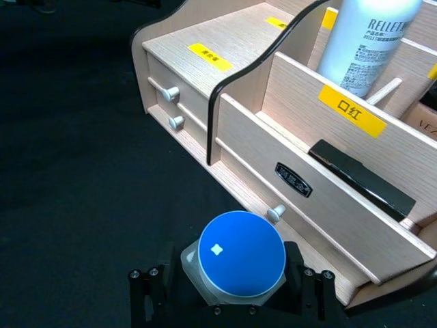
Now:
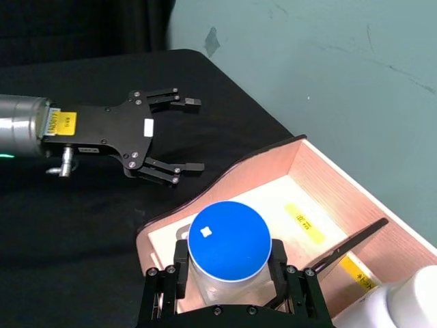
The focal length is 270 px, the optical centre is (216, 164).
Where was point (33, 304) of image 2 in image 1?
[44, 142]
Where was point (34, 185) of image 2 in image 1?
[15, 64]
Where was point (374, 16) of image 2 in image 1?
out of view
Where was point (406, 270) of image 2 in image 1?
hidden
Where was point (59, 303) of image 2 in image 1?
[69, 138]
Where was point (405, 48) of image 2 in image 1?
out of view
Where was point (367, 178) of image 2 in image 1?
hidden
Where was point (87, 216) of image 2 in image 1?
[77, 80]
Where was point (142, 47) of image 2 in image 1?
out of view
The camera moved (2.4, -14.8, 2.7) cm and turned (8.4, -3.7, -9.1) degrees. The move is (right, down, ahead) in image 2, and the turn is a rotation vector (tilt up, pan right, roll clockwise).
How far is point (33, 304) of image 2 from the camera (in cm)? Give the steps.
Match in image 1: (44, 142)
Lens distortion: small
Without the rotation = (44, 142) rotated by (-8.4, 3.7, 9.1) degrees = (71, 157)
Disparity in y = 157 − 304 = -147 px
Pixels from centre = 157 − 164 = -7 px
Depth = (focal length × move down − pixels from centre × move ahead) ÷ disparity = (270 × (-14.8) − (-7) × 2.7) ÷ (-147) = (-3996 − (-18.9)) ÷ (-147) = -3977.1 ÷ (-147) = 27.1 cm
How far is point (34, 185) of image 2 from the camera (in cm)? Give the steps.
Match in image 1: (15, 64)
Lens distortion: small
Without the rotation = (15, 64) rotated by (-8.4, 3.7, 9.1) degrees = (63, 84)
Disparity in y = 84 − 185 = -101 px
Pixels from centre = 84 − 164 = -80 px
Depth = (focal length × move down − pixels from centre × move ahead) ÷ disparity = (270 × (-14.8) − (-80) × 2.7) ÷ (-101) = (-3996 − (-216)) ÷ (-101) = -3780 ÷ (-101) = 37.4 cm
